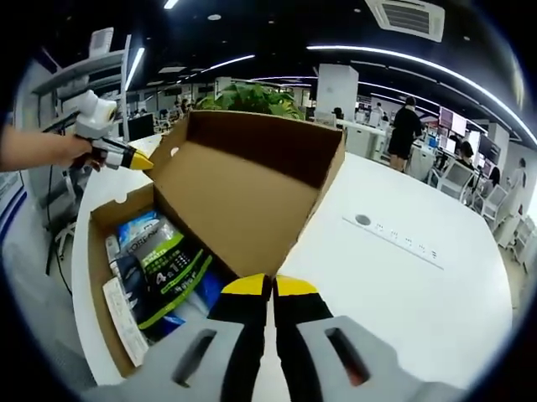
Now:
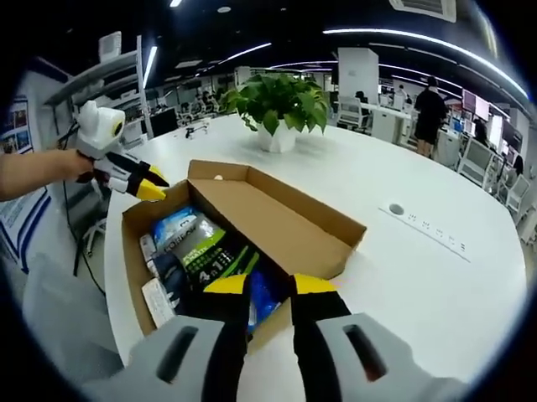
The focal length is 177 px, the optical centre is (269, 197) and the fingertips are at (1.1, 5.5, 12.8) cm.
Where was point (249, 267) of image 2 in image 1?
[203, 269]
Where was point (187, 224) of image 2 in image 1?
[150, 227]
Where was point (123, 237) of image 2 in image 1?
[89, 236]
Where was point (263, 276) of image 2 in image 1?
[215, 278]
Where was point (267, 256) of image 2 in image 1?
[219, 259]
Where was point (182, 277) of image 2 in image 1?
[141, 278]
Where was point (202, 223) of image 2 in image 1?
[164, 226]
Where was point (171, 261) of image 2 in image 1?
[132, 262]
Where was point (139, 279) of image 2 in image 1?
[102, 278]
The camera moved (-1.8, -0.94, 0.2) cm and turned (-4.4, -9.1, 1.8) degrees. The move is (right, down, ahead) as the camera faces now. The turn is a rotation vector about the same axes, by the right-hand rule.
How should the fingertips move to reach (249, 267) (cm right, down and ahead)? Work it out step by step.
Match in image 1: (203, 269)
Lens distortion: too large to triangulate
Estimated depth ≈ 17.1 cm
Right of the camera ≈ -2.0 cm
Down from the camera ≈ 7.1 cm
Offset = (right, down, depth) - fingertips = (-2.0, 7.1, 17.1) - (1.1, 5.5, 12.8) = (-3.1, 1.6, 4.3) cm
Would closing now pinch that exact spot? no
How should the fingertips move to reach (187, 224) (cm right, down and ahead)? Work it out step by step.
Match in image 1: (150, 227)
Lens distortion: too large to triangulate
Estimated depth ≈ 28.8 cm
Right of the camera ≈ -14.4 cm
Down from the camera ≈ 4.6 cm
Offset = (right, down, depth) - fingertips = (-14.4, 4.6, 28.8) - (1.1, 5.5, 12.8) = (-15.5, -0.9, 16.0) cm
Would closing now pinch that exact spot? no
